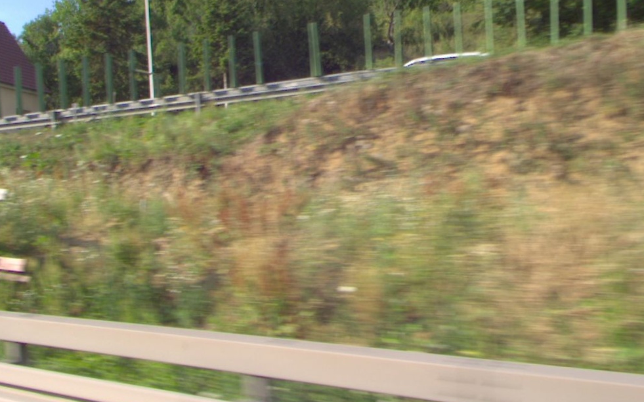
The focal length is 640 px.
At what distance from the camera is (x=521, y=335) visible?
5024 mm

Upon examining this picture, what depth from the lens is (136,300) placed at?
22.7ft

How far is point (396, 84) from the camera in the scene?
11987 millimetres

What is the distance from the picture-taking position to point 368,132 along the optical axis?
1152cm

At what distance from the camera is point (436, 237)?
19.5ft

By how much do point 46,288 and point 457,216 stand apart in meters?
4.99

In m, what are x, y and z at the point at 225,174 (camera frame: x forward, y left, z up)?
(12.33, 1.86, 0.47)

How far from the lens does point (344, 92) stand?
12.2 metres

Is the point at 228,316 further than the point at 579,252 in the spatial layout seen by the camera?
Yes

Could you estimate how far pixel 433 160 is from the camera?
10.6m

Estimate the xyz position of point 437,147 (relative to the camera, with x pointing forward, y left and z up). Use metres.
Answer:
(10.50, -1.86, 0.84)

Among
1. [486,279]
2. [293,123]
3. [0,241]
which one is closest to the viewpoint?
[486,279]

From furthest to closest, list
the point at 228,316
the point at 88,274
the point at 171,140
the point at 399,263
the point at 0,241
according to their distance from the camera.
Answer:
the point at 171,140
the point at 0,241
the point at 88,274
the point at 228,316
the point at 399,263

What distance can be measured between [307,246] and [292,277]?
36 cm

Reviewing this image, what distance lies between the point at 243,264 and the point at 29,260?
382 cm

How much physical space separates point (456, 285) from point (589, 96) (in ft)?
19.0

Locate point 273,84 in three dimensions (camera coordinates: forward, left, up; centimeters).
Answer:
(1530, 115, 263)

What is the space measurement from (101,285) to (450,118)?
6467mm

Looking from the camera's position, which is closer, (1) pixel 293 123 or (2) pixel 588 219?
(2) pixel 588 219

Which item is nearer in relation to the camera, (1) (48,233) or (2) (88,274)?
(2) (88,274)

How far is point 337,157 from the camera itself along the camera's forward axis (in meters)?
11.5

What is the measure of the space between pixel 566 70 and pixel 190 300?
289 inches

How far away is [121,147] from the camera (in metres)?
14.1
